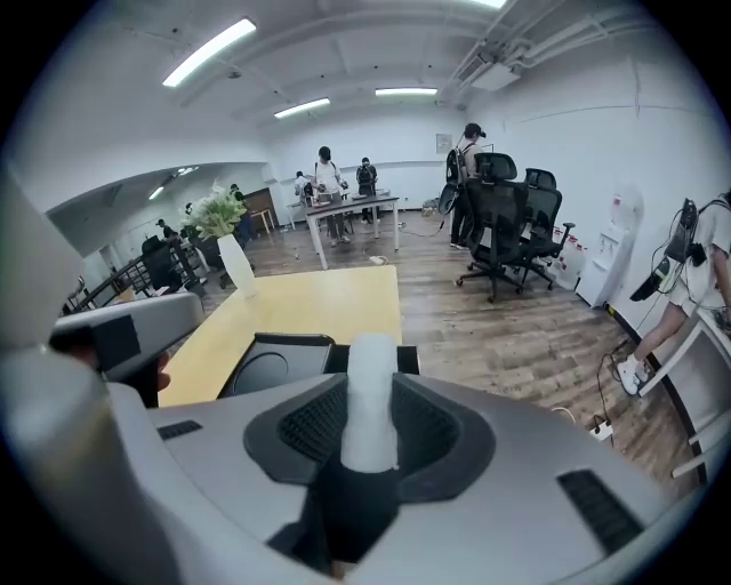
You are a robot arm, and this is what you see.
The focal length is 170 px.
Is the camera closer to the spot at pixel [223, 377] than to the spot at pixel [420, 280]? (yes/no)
yes
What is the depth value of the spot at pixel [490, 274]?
97.1cm
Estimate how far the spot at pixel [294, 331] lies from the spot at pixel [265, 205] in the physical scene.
407.7cm
